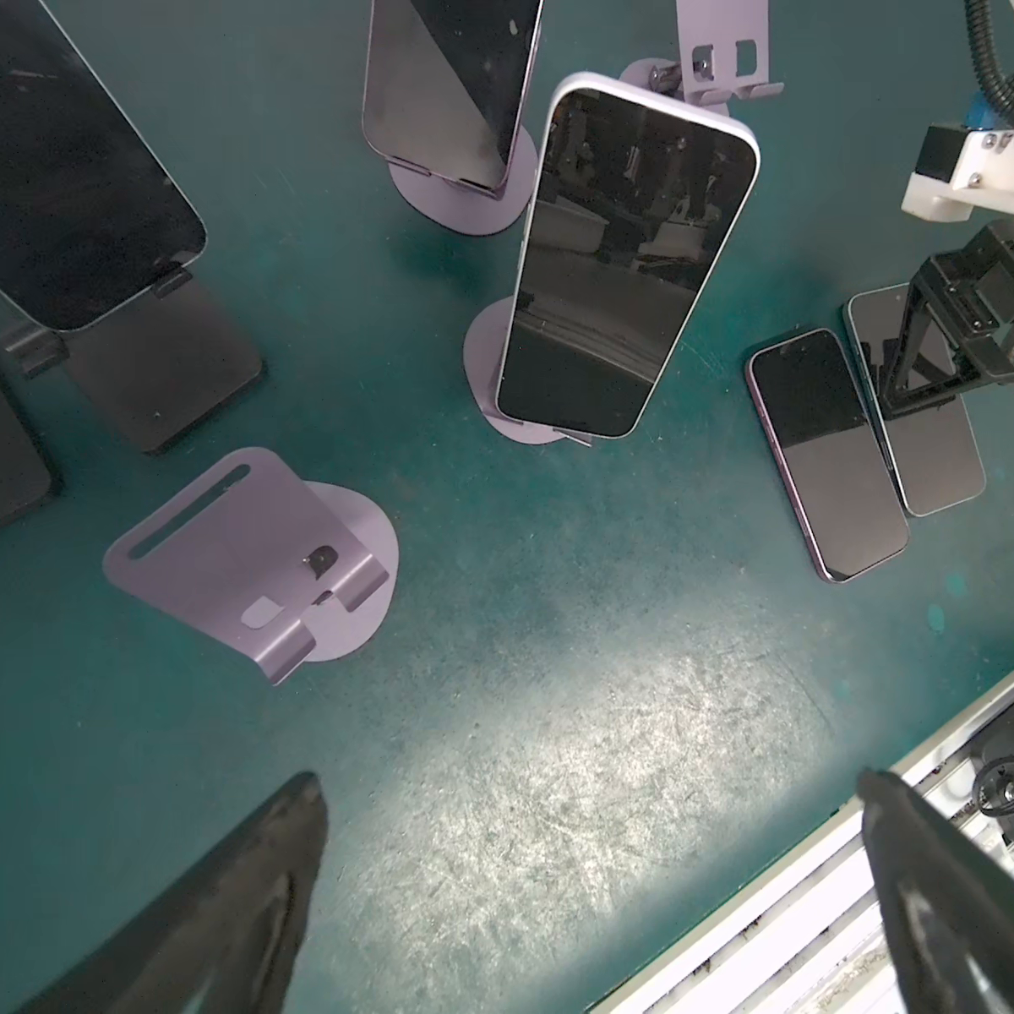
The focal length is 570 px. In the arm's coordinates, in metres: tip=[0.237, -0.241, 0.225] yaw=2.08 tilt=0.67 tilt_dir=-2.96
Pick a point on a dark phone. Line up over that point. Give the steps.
Dark phone: pixel (800, 374)
Spot straight below the gripper: (483, 661)
Offset right in the image ~ 0.198 m
Offset up in the image ~ 0.161 m
Image right, in the arm's axes = (cos(yaw), sin(yaw)) = (cos(2.08), sin(2.08)) = (-0.487, 0.873)
Image up, in the arm's axes = (-sin(yaw), cos(yaw)) = (-0.873, -0.487)
Move = offset right * image right + offset up * image up = 0.198 * (-0.487, 0.873) + 0.161 * (-0.873, -0.487) = (-0.237, 0.094) m
New position = tip + move = (0.237, -0.241) + (-0.237, 0.094) = (0.000, -0.147) m
Distance to move = sqrt((-0.237)**2 + 0.094**2) = 0.255 m
Lined up to begin with (within 0.02 m)? 0.255 >= 0.02, so no
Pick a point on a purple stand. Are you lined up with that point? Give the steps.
Purple stand: pixel (462, 209)
Spot straight below the gripper: (483, 661)
Offset right in the image ~ -0.017 m
Offset up in the image ~ 0.240 m
Image right, in the arm's axes = (cos(yaw), sin(yaw)) = (cos(2.08), sin(2.08)) = (-0.487, 0.873)
Image up, in the arm's axes = (-sin(yaw), cos(yaw)) = (-0.873, -0.487)
Move = offset right * image right + offset up * image up = -0.017 * (-0.487, 0.873) + 0.240 * (-0.873, -0.487) = (-0.201, -0.132) m
New position = tip + move = (0.237, -0.241) + (-0.201, -0.132) = (0.036, -0.373) m
Distance to move = sqrt((-0.201)**2 + (-0.132)**2) = 0.240 m
Lined up (within 0.02 m)? 0.240 >= 0.02, so no
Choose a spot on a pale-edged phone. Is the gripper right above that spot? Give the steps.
Pale-edged phone: pixel (648, 166)
Spot straight below the gripper: (483, 661)
Offset right in the image ~ 0.038 m
Offset up in the image ~ 0.162 m
Image right, in the arm's axes = (cos(yaw), sin(yaw)) = (cos(2.08), sin(2.08)) = (-0.487, 0.873)
Image up, in the arm's axes = (-sin(yaw), cos(yaw)) = (-0.873, -0.487)
Move = offset right * image right + offset up * image up = 0.038 * (-0.487, 0.873) + 0.162 * (-0.873, -0.487) = (-0.160, -0.046) m
New position = tip + move = (0.237, -0.241) + (-0.160, -0.046) = (0.077, -0.287) m
Distance to move = sqrt((-0.160)**2 + (-0.046)**2) = 0.166 m
Lined up (within 0.02 m)? 0.166 >= 0.02, so no
